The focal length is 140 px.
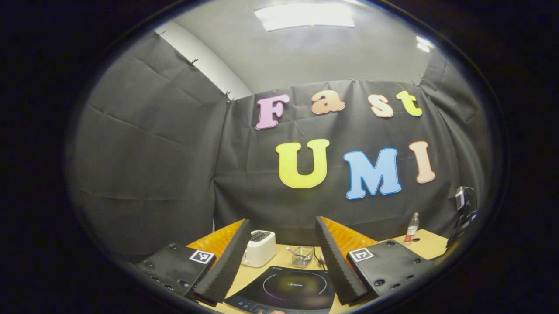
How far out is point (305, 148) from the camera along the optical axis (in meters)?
0.921

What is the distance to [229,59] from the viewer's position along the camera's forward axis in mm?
1937

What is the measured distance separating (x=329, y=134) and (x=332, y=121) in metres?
0.130

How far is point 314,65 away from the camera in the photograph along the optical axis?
1843 millimetres

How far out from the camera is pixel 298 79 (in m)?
2.237

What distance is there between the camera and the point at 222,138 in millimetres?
1152

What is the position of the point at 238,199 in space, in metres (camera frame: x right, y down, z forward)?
(-0.302, 0.344, 0.946)

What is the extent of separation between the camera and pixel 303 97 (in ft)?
3.544

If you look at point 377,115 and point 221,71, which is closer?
point 377,115

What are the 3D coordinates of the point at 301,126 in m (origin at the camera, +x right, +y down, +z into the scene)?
(0.153, -0.266, 0.986)

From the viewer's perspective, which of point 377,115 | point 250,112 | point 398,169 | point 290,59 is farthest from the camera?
point 290,59

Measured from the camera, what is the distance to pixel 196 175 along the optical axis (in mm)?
845

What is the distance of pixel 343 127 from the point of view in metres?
0.883

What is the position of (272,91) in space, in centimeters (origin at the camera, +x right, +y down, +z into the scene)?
(-7.3, -75.1, 123.4)

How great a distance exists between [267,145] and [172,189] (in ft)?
2.416

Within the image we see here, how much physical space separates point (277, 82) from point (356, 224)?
2.823 m

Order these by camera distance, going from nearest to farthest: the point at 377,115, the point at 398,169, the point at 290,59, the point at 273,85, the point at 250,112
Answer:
the point at 398,169 → the point at 377,115 → the point at 250,112 → the point at 290,59 → the point at 273,85

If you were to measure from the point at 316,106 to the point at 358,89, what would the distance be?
444mm

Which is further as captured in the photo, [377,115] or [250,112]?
[250,112]

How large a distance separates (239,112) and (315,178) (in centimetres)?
98.1

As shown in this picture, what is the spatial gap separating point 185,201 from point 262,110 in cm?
100.8

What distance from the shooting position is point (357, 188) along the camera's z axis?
2.434 ft
